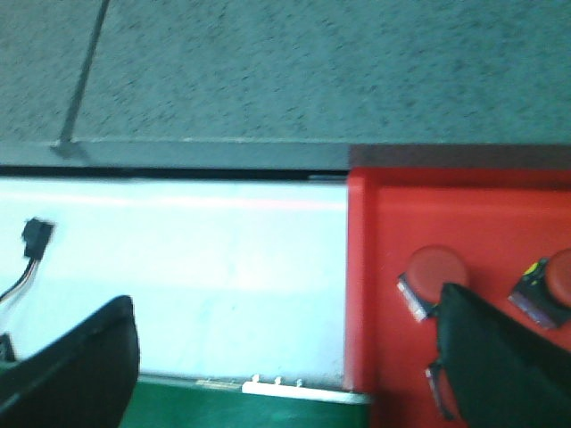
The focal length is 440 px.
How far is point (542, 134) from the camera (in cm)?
27.9
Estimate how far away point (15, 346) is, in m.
0.390
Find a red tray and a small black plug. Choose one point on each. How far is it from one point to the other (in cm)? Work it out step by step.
Red tray: at (506, 218), depth ≈ 35.4 cm
Small black plug: at (37, 234), depth ≈ 41.5 cm
Difference across the image ≈ 40.9 cm
Depth difference = 41.5 − 35.4 = 6.1 cm
Straight-line distance = √(difference across the image² + depth difference²) = √(40.9² + 6.1²) = 41.4 cm
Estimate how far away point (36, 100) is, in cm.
36.3
